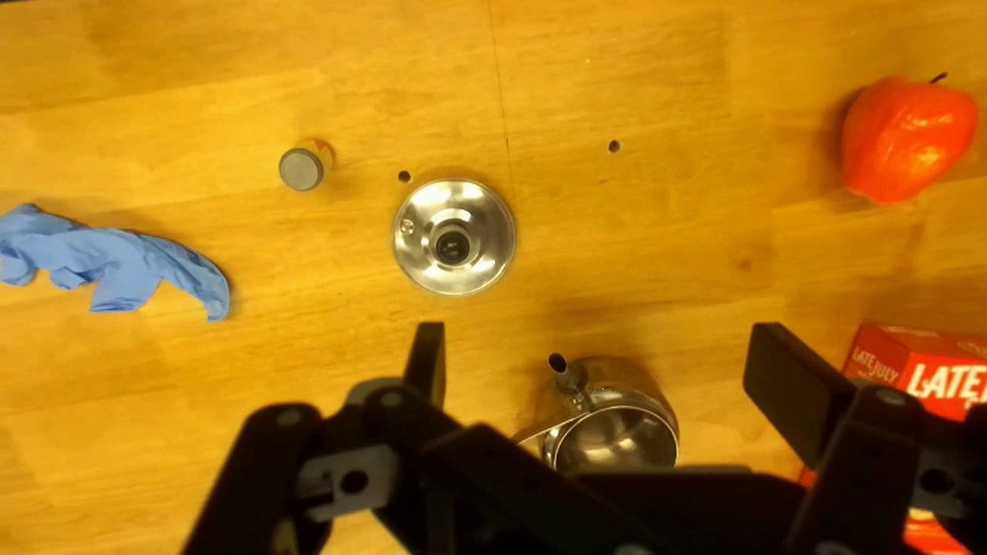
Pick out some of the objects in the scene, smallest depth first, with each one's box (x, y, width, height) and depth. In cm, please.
1. silver metal lid: [279, 148, 45, 43]; 36.6 cm
2. silver metal lid: [392, 180, 124, 116]; 41.2 cm
3. red box: [843, 323, 144, 232]; 42.3 cm
4. metal teapot: [513, 353, 166, 121]; 43.5 cm
5. blue glove: [0, 204, 230, 117]; 43.7 cm
6. silver metal lid: [550, 404, 128, 70]; 44.2 cm

